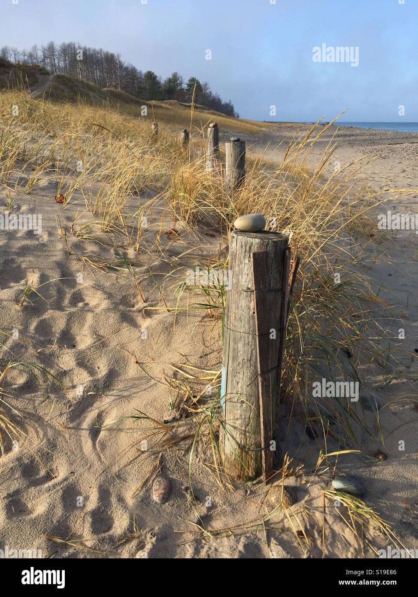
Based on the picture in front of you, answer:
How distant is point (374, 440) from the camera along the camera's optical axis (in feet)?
7.73

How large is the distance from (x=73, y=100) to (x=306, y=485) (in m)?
18.6

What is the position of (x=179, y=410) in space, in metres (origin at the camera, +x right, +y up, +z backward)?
(-0.17, -0.67, -2.36)

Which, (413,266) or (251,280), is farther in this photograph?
(413,266)

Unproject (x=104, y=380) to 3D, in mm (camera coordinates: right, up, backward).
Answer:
(-660, -516, -2508)

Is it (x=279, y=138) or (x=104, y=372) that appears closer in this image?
(x=104, y=372)

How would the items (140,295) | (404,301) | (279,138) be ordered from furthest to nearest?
1. (279,138)
2. (404,301)
3. (140,295)

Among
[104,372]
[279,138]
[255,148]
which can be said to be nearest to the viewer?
[104,372]

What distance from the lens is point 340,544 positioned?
1.86 meters

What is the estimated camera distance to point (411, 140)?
72.6 feet

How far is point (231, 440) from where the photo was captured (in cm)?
204

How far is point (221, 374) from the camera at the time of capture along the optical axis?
244 centimetres

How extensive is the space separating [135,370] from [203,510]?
3.13 ft

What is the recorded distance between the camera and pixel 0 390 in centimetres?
233

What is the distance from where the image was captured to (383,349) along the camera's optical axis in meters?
2.96

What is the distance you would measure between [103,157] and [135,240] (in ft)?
6.20

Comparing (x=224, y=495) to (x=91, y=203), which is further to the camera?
(x=91, y=203)

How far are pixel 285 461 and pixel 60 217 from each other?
9.34ft

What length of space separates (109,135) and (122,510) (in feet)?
16.4

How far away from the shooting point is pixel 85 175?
4.06 metres

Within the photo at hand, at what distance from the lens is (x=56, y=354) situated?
2.59 metres

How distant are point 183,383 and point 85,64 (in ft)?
131

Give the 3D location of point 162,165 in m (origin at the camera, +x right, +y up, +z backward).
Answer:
(-0.63, 1.78, -5.32)
